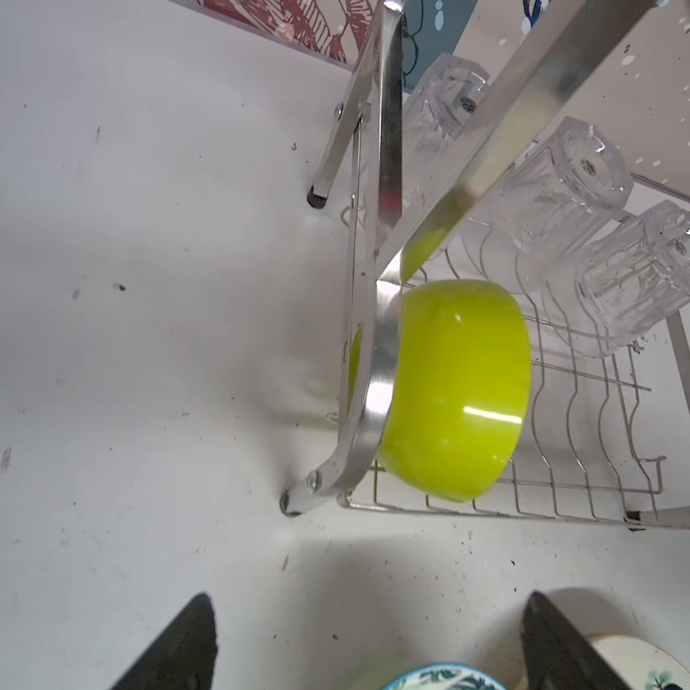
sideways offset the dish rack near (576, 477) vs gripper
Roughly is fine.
That's 19 centimeters right.
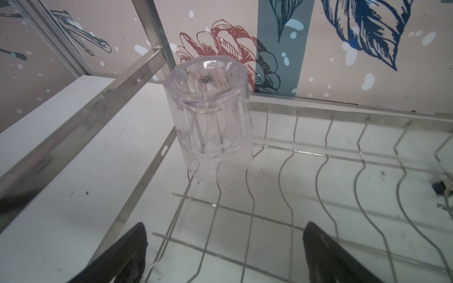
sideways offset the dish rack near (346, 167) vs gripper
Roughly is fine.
That's 17 centimeters right.
